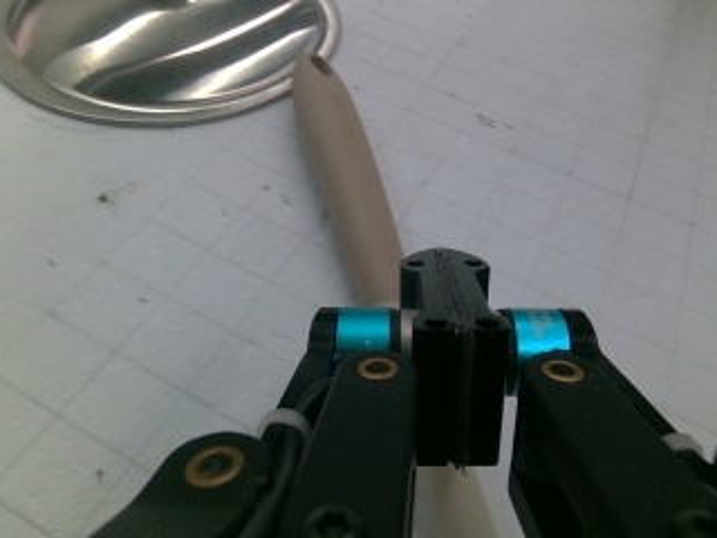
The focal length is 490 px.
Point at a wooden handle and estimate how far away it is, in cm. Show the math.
Position in the image: (328, 117)
Edges: (322, 190), (377, 171)
Apparent span = √((377 − 322)² + (190 − 171)²) = 58 px
True span ≈ 2.0 cm
Depth = focal length × true span ÷ apparent span = 490 × 2.0 ÷ 58 = 16.9 cm
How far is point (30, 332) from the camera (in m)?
0.13
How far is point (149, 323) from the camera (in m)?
0.14
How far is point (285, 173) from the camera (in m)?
0.18
